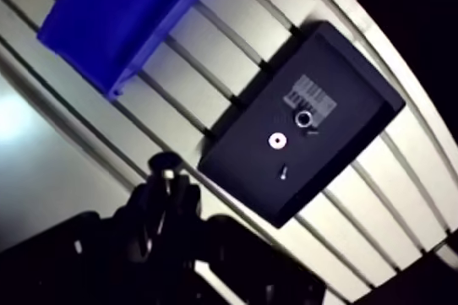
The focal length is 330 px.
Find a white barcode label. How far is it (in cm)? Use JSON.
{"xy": [306, 96], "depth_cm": 34.2}
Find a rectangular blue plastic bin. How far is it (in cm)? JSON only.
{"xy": [107, 26], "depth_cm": 33.0}
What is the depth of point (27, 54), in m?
0.35
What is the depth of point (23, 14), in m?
0.34
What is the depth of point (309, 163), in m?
0.37
